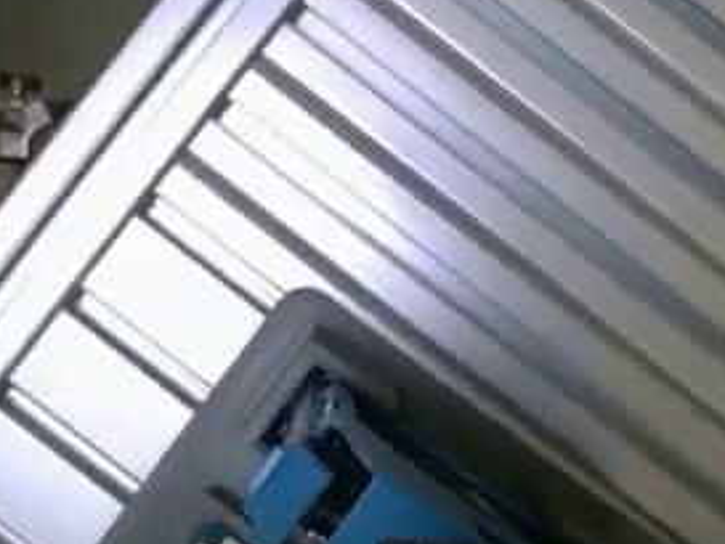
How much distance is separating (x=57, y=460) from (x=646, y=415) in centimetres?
19.4

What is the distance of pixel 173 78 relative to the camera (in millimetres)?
342

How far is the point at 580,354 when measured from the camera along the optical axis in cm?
34.3

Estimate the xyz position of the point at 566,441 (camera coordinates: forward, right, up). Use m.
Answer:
(0.345, 0.067, -0.056)

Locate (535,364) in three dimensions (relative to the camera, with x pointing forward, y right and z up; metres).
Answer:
(0.344, 0.056, -0.030)

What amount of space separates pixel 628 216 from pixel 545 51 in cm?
6.0

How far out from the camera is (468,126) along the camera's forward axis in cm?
34.2

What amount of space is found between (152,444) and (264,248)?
7.4 cm

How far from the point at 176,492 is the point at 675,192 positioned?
0.189 metres

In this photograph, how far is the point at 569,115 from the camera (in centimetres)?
34.2

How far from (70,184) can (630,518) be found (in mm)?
214

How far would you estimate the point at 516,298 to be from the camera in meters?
0.343

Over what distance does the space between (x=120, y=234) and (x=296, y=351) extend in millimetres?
70

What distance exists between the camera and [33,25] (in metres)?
1.154

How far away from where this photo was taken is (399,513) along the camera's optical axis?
0.186m

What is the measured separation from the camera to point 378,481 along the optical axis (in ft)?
0.609

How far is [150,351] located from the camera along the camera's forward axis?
1.128 ft

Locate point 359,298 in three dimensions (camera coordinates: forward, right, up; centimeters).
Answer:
(34.3, -0.1, -0.9)
